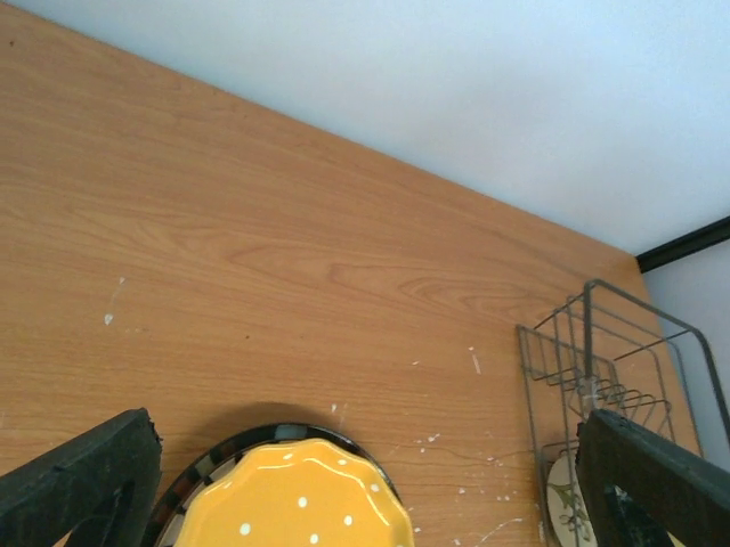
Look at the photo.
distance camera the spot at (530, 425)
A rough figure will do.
54 centimeters
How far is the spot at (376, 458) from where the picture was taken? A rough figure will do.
42 centimeters
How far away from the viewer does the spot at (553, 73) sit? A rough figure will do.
51 centimeters
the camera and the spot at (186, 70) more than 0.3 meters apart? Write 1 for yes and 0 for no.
1
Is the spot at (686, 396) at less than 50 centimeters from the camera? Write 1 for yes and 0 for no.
0
